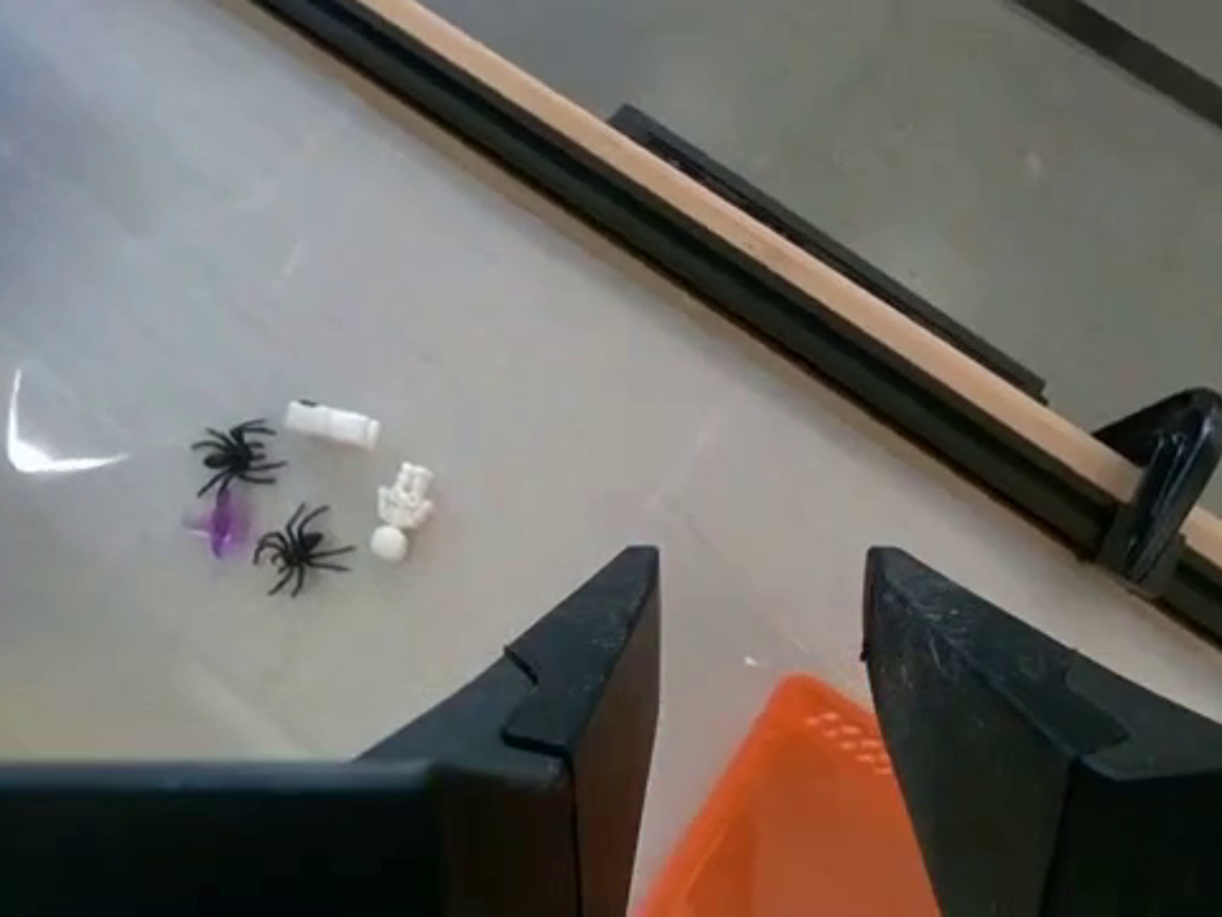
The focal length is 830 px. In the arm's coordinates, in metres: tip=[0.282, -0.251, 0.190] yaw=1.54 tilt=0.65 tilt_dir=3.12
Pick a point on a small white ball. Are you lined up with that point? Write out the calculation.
Small white ball: pixel (388, 546)
Where the gripper would land, going straight down: (737, 663)
Error right in the image ≈ -0.124 m
Error up in the image ≈ 0.040 m
Image right, in the arm's axes = (cos(yaw), sin(yaw)) = (cos(1.54), sin(1.54)) = (0.031, 1.000)
Image up, in the arm's axes = (-sin(yaw), cos(yaw)) = (-1.000, 0.031)
Move = error right · image right + error up · image up = -0.124 · (0.031, 1.000) + 0.040 · (-1.000, 0.031) = (-0.044, -0.123) m
New position = tip + move = (0.282, -0.251) + (-0.044, -0.123) = (0.238, -0.374) m
Distance to move = √((-0.044)² + (-0.123)²) = 0.131 m
Lined up (within 0.02 m)? 0.131 ≥ 0.02, so no
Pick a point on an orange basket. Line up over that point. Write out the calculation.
Orange basket: pixel (795, 849)
Where the gripper would land, going straight down: (737, 663)
Error right in the image ≈ 0.019 m
Error up in the image ≈ -0.060 m
Image right, in the arm's axes = (cos(yaw), sin(yaw)) = (cos(1.54), sin(1.54)) = (0.031, 1.000)
Image up, in the arm's axes = (-sin(yaw), cos(yaw)) = (-1.000, 0.031)
Move = error right · image right + error up · image up = 0.019 · (0.031, 1.000) + (-0.060) · (-1.000, 0.031) = (0.061, 0.017) m
New position = tip + move = (0.282, -0.251) + (0.061, 0.017) = (0.343, -0.234) m
Distance to move = √(0.061² + 0.017²) = 0.063 m
Lined up before moving (within 0.02 m)? 0.063 ≥ 0.02, so no
